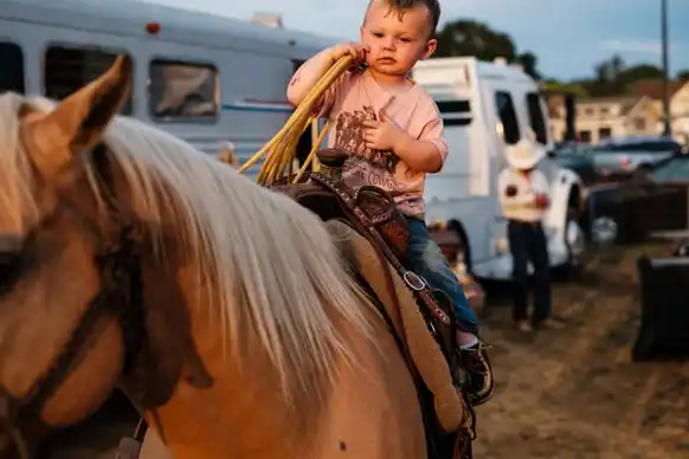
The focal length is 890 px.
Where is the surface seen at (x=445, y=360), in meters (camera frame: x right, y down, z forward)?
(0.26, 0.33, 2.24)

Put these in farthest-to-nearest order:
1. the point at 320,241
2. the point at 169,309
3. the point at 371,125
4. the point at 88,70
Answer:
1. the point at 88,70
2. the point at 371,125
3. the point at 320,241
4. the point at 169,309

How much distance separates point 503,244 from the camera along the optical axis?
11.5 metres

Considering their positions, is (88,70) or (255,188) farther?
(88,70)

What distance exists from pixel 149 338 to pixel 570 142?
15488mm

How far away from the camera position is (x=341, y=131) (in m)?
2.58

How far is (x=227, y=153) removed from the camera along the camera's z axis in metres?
7.89

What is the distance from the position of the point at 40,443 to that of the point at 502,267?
396 inches

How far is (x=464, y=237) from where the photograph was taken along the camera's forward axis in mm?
10597

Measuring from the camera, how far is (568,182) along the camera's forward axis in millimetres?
13167

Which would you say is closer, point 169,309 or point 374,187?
point 169,309

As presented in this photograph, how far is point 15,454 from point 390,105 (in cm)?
150

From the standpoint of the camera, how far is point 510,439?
20.2ft

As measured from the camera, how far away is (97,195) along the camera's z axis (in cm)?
150

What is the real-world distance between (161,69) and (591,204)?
37.2ft

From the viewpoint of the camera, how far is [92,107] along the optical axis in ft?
4.59

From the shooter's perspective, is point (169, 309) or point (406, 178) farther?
point (406, 178)

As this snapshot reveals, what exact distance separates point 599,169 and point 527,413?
18669 millimetres

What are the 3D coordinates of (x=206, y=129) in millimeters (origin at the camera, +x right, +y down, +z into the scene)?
(-1347, -977, 8649)

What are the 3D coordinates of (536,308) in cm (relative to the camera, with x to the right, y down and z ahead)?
(210, 86, 969)

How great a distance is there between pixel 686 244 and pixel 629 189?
285 inches

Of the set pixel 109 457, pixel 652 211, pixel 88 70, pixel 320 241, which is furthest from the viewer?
pixel 652 211

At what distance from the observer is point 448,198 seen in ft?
34.7
